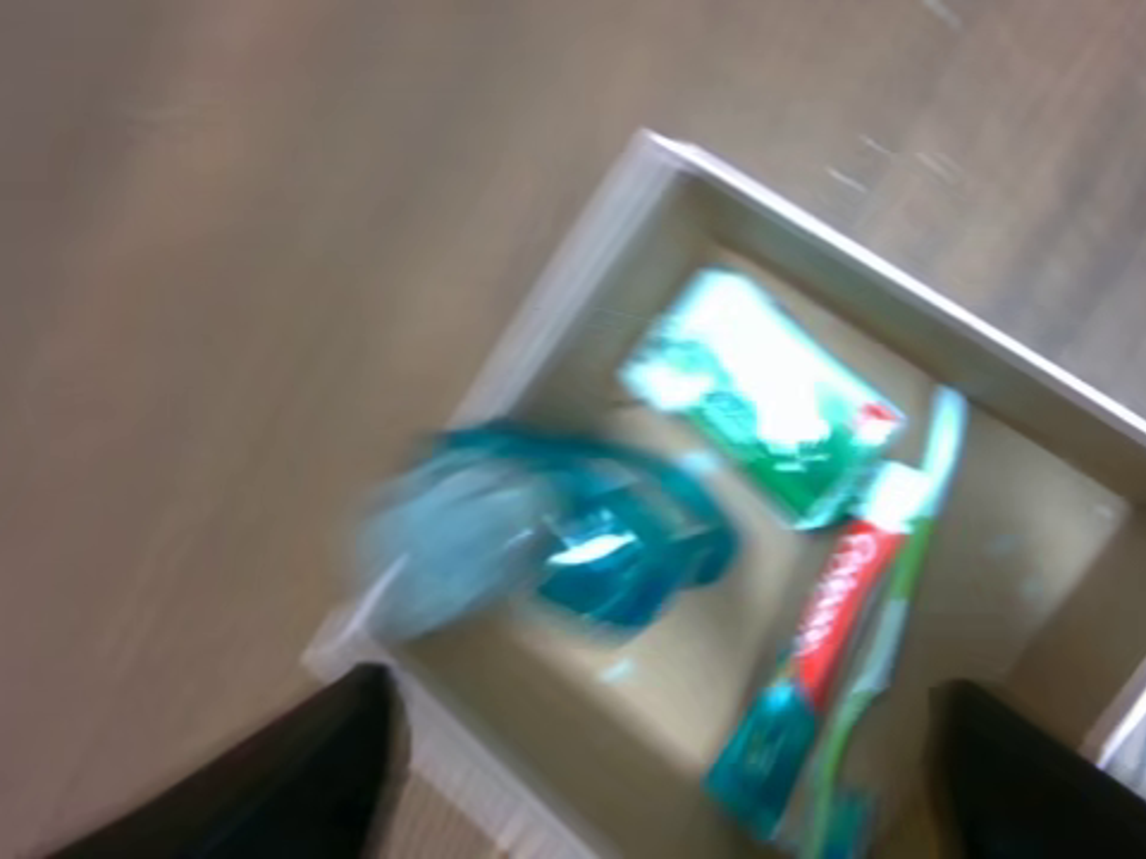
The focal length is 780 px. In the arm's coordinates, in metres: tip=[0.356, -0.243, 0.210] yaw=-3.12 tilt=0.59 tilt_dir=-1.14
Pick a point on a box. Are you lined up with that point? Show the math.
Box: at (1104, 538)
Going straight down, the gripper lands at: (802, 561)
Offset right in the picture: about 0.105 m
Offset up in the picture: about 0.011 m
Picture right, in the arm's axes = (cos(yaw), sin(yaw)) = (cos(-3.12), sin(-3.12)) = (-1.000, -0.022)
Picture up, in the arm's axes = (-sin(yaw), cos(yaw)) = (0.022, -1.000)
Move = offset right * picture right + offset up * picture up = 0.105 * (-1.000, -0.022) + 0.011 * (0.022, -1.000) = (-0.105, -0.013) m
Goal = tip + move = (0.356, -0.243) + (-0.105, -0.013) = (0.251, -0.256) m
Length of the move = sqrt((-0.105)^2 + (-0.013)^2) = 0.106 m
Lined up (within 0.02 m)? 0.106 >= 0.02, so no
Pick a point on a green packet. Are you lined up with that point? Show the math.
Green packet: at (726, 366)
Going straight down, the gripper lands at: (802, 561)
Offset right in the picture: about -0.024 m
Offset up in the picture: about 0.072 m
Picture right, in the arm's axes = (cos(yaw), sin(yaw)) = (cos(-3.12), sin(-3.12)) = (-1.000, -0.022)
Picture up, in the arm's axes = (-sin(yaw), cos(yaw)) = (0.022, -1.000)
Move = offset right * picture right + offset up * picture up = -0.024 * (-1.000, -0.022) + 0.072 * (0.022, -1.000) = (0.026, -0.071) m
Goal = tip + move = (0.356, -0.243) + (0.026, -0.071) = (0.382, -0.314) m
Length of the move = sqrt(0.026^2 + (-0.071)^2) = 0.076 m
Lined up (within 0.02 m)? 0.076 >= 0.02, so no
